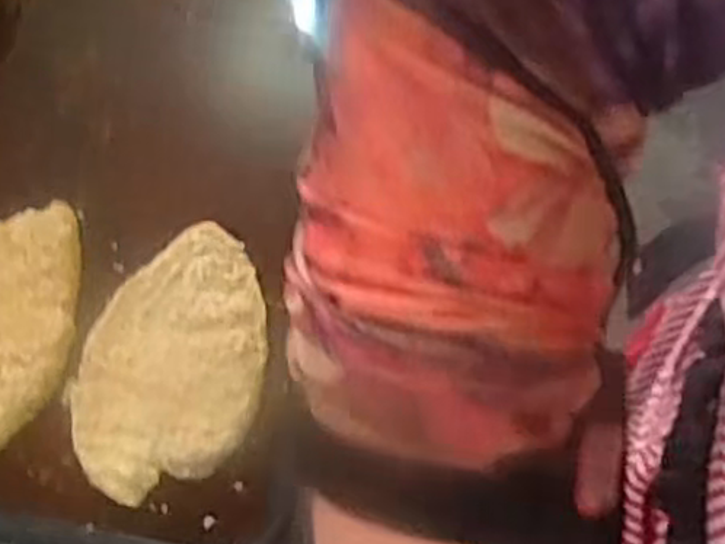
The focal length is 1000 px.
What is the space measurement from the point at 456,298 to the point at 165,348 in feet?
0.834

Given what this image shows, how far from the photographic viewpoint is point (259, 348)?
482 mm

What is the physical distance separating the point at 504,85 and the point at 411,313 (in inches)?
2.37

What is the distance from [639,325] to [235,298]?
0.628 feet

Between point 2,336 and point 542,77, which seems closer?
point 542,77

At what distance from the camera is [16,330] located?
1.554ft

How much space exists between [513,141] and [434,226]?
0.091 ft

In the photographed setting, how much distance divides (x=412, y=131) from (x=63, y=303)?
0.935 feet

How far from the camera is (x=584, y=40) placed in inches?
9.40

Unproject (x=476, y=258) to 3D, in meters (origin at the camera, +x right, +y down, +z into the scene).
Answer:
(0.028, -0.003, 0.253)

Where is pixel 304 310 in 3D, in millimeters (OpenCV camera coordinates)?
(-16, 11, 280)

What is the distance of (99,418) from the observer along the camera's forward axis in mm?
456

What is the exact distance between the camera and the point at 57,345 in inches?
18.67

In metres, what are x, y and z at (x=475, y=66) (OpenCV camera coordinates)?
(0.027, -0.050, 0.249)

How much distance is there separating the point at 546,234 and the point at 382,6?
7.1 centimetres

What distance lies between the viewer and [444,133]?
252 millimetres

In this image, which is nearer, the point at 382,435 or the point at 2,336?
the point at 382,435

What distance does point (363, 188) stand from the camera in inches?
10.41

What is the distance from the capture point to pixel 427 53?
25.2 centimetres

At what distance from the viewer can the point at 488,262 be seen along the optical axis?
0.832 feet
